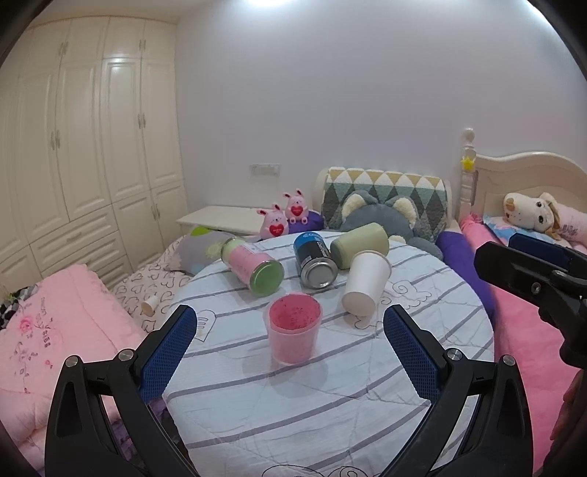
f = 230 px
est. distance the blue-black can near 318,270 to the white wardrobe near 117,159 (cm): 185.7
the grey plush toy near 396,216 or the pink speckled cup near 292,318 in front: pink speckled cup
the blue-black can near 318,270 grasp width (cm): 5.9
the white paper cup near 369,272 vs the white wardrobe near 117,159 farther: white wardrobe
